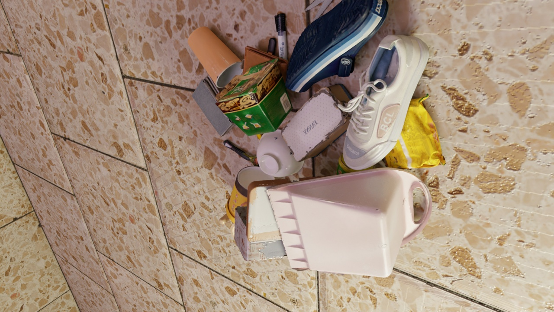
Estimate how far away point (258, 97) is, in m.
0.72
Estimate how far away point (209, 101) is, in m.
0.95
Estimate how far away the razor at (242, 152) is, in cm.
99.7
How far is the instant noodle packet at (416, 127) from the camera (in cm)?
69.5
